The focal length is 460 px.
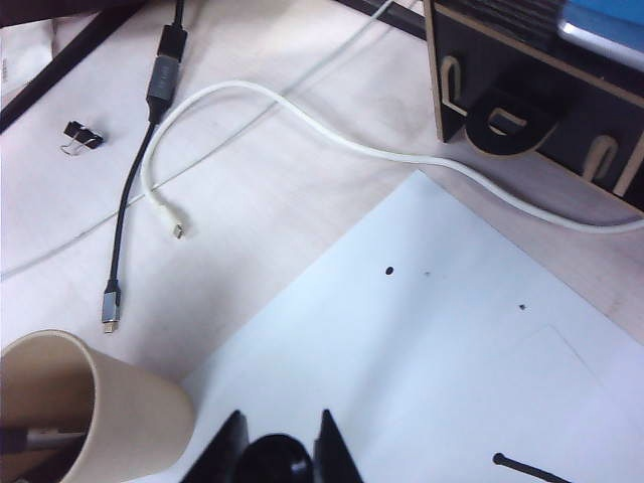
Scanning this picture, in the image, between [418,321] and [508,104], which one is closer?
[508,104]

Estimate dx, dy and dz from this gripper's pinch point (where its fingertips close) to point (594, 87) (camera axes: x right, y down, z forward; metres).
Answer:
(0.111, -0.096, 0.081)

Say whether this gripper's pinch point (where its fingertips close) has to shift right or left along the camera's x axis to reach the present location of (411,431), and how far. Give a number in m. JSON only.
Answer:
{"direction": "right", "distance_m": 0.052}

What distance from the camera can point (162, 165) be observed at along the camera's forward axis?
14.39 inches

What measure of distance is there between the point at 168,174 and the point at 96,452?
0.222 m

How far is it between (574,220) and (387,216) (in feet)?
0.346

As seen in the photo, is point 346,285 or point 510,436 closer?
point 510,436

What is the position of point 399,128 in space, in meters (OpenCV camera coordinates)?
(0.050, -0.077, 0.317)

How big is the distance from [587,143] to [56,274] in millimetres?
360

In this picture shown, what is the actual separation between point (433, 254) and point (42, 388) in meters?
0.224

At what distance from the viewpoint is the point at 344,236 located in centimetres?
29.5

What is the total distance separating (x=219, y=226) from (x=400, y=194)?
130 mm

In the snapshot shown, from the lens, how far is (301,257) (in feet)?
0.980

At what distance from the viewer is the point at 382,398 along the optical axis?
0.250m

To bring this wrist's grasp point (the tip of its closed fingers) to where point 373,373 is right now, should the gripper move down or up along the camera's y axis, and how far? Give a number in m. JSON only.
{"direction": "down", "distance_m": 0.038}

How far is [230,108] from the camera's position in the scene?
0.370 metres

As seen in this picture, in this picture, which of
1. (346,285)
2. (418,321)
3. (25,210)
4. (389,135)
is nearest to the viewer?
(418,321)

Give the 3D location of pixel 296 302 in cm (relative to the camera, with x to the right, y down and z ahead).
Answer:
(-2.0, 3.9, 28.7)

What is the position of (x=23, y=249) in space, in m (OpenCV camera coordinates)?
(-0.246, 0.007, 0.372)

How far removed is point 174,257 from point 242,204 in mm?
61

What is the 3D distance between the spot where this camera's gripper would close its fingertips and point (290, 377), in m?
0.179

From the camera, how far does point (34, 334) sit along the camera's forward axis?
0.707 feet

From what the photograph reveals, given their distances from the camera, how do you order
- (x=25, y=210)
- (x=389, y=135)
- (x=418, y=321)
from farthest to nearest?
1. (x=25, y=210)
2. (x=389, y=135)
3. (x=418, y=321)

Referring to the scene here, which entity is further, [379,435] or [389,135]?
[389,135]

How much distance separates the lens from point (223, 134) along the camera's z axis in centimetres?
36.1

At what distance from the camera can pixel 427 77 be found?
32.7 centimetres

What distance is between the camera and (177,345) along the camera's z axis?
0.978 feet
